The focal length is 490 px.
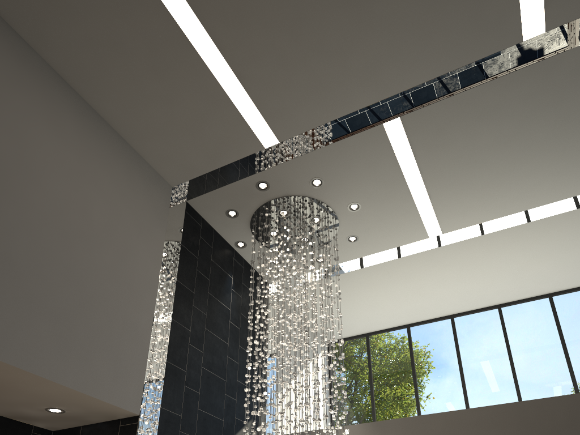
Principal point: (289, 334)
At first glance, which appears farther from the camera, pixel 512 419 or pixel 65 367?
pixel 512 419

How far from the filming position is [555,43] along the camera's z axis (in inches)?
187

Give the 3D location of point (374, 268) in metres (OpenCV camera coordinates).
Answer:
(1.42, -1.11, 8.17)

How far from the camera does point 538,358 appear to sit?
27.9 ft

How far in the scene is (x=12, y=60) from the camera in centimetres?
454

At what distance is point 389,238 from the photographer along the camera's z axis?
7461 mm

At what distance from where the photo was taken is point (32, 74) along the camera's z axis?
4727 millimetres

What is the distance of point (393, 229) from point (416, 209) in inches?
20.0

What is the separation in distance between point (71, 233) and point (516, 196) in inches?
221

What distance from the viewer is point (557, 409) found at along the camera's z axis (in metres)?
5.96

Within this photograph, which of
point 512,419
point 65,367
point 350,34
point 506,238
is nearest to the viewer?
point 65,367

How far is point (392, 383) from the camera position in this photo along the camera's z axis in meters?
9.58

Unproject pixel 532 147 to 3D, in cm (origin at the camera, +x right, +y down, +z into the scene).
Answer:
(293, -226, 590)

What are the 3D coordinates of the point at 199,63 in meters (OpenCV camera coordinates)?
(-0.92, -2.75, 4.94)

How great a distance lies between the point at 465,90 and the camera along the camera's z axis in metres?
5.22

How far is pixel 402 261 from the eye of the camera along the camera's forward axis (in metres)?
8.00

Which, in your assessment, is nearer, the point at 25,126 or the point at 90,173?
the point at 25,126

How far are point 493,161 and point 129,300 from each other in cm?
470

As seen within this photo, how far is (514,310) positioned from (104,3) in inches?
310

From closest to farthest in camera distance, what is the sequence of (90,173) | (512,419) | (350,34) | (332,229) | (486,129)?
(350,34) → (90,173) → (486,129) → (512,419) → (332,229)

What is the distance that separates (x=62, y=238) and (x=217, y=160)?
229 cm

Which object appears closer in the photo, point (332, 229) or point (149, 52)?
point (149, 52)

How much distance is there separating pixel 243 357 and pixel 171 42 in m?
4.06
